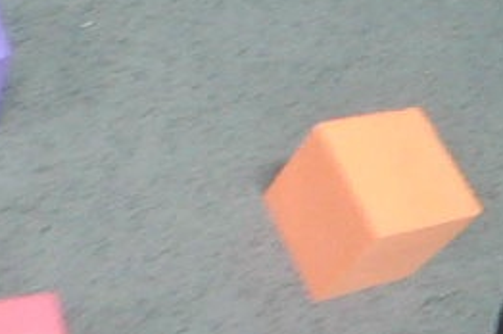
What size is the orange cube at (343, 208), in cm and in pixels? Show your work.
Physical size ≈ 8.5 cm
Edge pixels: (282, 238), (452, 157)
Size in the image = √((452 - 282)² + (238 - 157)²) = 188 px
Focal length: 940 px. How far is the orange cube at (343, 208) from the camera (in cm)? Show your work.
Depth = focal length · physical size / size in the image = 940 · 8.5 / 188 = 42.5 cm
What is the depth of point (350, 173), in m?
0.401
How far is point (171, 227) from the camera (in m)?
0.431
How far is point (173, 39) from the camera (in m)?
0.499
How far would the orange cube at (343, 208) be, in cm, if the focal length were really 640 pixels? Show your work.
Depth = focal length · physical size / size in the image = 640 · 8.5 / 188 = 28.9 cm
